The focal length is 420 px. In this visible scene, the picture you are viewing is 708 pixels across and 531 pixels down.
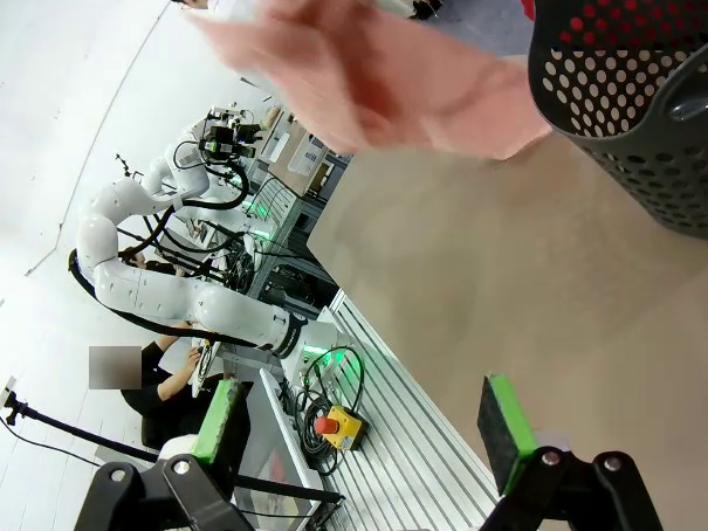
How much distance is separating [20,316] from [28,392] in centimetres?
79.3

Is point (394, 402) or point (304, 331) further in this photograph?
point (304, 331)

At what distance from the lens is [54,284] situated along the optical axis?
3.31m

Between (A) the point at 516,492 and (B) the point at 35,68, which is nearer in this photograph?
(A) the point at 516,492

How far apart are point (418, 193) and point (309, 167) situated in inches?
57.90

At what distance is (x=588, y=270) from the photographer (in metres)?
0.44

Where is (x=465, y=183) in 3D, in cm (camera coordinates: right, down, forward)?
(19.3, -14.4, 71.0)

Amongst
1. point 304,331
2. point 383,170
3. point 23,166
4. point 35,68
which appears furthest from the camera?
point 23,166

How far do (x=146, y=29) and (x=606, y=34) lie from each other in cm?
377.9

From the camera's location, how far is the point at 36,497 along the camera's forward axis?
1.75 meters

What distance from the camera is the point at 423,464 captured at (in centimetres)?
71.2

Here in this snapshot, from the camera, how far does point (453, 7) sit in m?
3.23

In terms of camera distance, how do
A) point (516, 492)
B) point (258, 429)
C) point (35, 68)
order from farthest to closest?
point (35, 68)
point (258, 429)
point (516, 492)

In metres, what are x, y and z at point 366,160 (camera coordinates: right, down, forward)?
(0.035, -0.279, 1.102)

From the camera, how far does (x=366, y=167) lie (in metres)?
1.08

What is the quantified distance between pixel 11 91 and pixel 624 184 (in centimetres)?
441.0

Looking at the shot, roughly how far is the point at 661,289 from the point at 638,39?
0.27 m

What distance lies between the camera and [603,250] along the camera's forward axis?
433 mm

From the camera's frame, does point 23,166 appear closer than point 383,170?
No

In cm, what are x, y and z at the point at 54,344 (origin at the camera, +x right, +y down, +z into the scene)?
(-247.6, 64.1, 284.0)

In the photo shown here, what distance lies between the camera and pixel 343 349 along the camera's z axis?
42.59 inches

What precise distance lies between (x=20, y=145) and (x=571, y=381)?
4383 millimetres

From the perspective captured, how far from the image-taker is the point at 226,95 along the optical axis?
3407 mm
